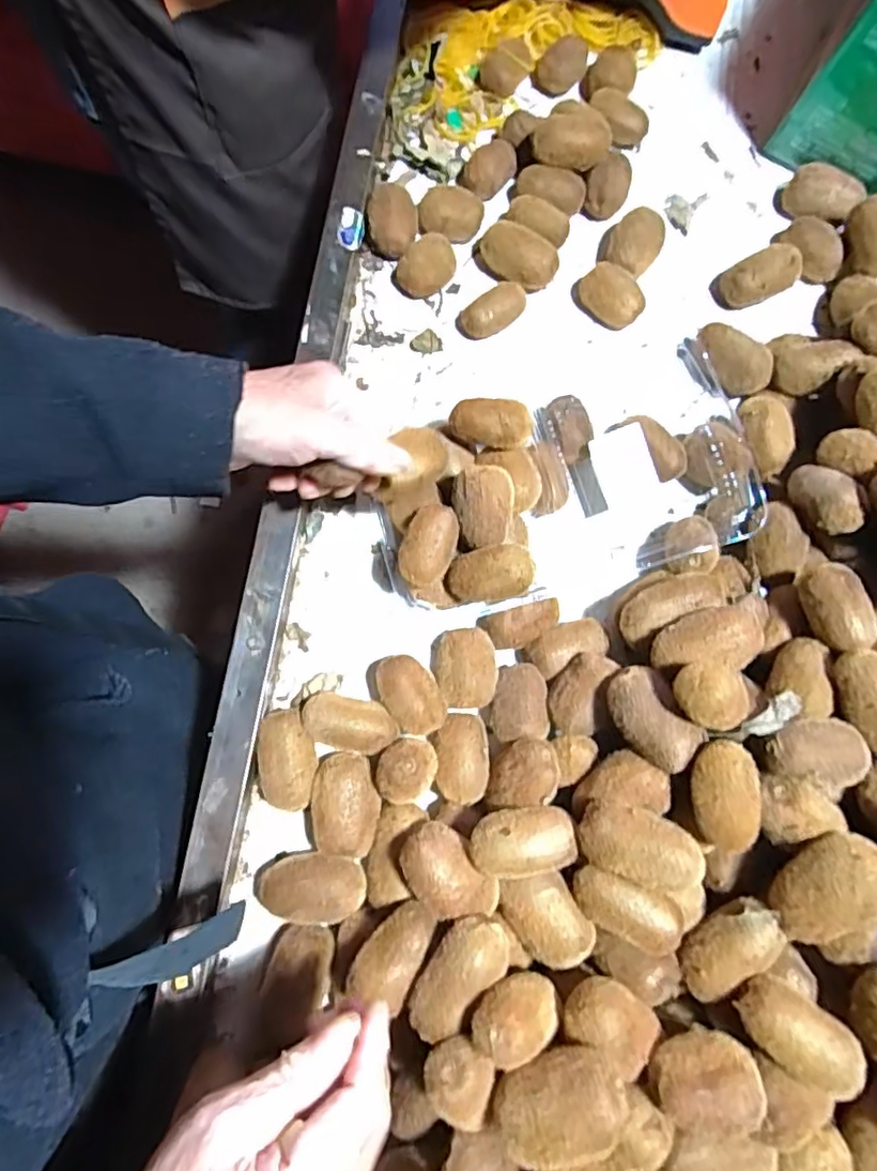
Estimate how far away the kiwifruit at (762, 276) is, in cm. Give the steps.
Edge pixels: (716, 301), (801, 254)
Actual size: about 8.8 cm
Size in the image = sqrt((801 - 716)^2 + (301 - 254)^2) = 97 px
Focal length: about 630 px
Distance from the camera = focal length * actual size / size in the image = 630 * 8.8 / 97 = 57.2 cm
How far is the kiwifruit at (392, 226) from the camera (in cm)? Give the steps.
Edge pixels: (391, 182), (391, 260)
Actual size: about 7.0 cm
Size in the image = 260 - 182 = 78 px
Distance from the camera = focal length * actual size / size in the image = 630 * 7.0 / 78 = 56.5 cm
